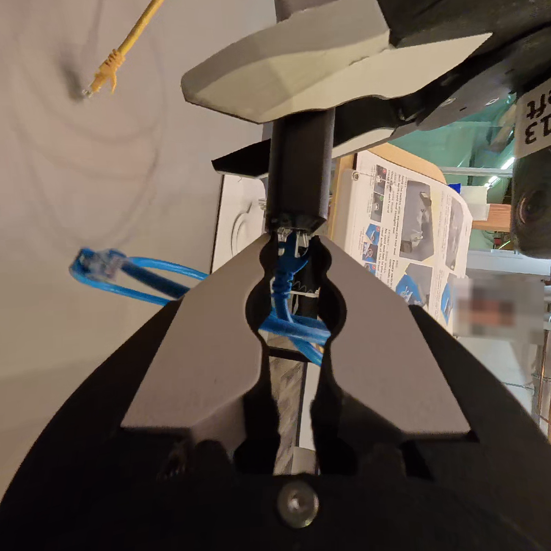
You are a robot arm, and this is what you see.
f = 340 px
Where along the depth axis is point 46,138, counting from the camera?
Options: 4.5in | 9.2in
9.2in

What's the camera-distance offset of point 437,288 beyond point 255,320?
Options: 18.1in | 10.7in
18.1in

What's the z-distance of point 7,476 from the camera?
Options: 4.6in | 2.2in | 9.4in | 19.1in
9.4in

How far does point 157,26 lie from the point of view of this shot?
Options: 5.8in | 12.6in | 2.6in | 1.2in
12.6in

